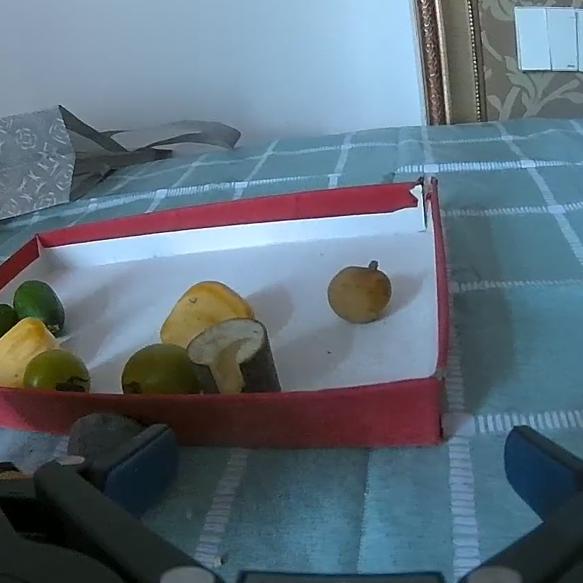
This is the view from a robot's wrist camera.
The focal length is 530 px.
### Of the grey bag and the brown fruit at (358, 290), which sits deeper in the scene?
The grey bag.

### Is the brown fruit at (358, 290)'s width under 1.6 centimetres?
No.

